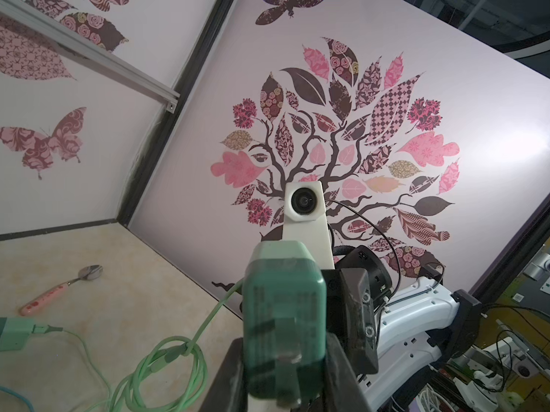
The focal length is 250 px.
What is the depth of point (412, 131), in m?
0.710
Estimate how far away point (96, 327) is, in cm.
48.3
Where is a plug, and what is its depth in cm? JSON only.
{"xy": [9, 331], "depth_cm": 36.3}
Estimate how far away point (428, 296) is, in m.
0.377
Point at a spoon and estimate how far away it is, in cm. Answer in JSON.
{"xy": [88, 273], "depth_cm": 56.4}
